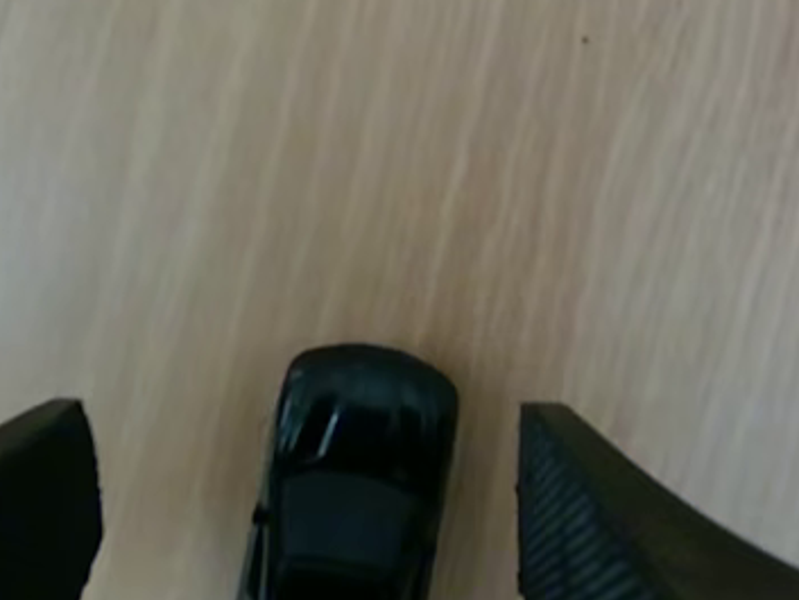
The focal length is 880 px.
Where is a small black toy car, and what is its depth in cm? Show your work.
Position in the image: (340, 549)
Endpoints: (252, 531), (433, 561)
Apparent size = √((433 − 252)² + (561 − 531)²) = 183 px
Actual size ≈ 2.7 cm
Distance = focal length × actual size ÷ apparent size = 880 × 2.7 ÷ 183 = 13.0 cm
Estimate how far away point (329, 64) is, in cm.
14.9
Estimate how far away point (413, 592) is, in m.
0.12
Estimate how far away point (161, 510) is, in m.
0.14
